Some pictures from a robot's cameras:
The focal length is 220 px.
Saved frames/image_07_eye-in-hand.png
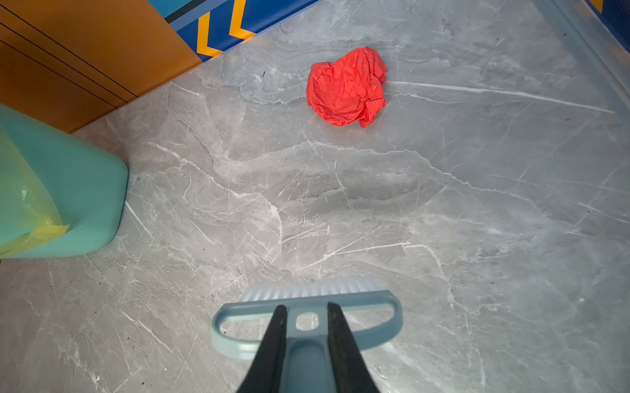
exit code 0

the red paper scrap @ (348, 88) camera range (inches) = 12.1
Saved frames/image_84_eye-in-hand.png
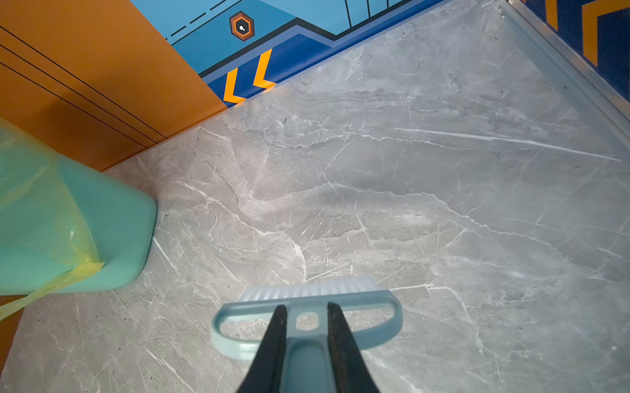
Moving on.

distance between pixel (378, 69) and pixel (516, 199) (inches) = 10.9
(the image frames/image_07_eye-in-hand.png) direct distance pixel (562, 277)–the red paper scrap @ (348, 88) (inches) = 11.4
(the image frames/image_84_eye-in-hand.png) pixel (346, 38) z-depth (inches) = 17.8
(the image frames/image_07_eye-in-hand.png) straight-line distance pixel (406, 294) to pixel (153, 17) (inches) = 23.0
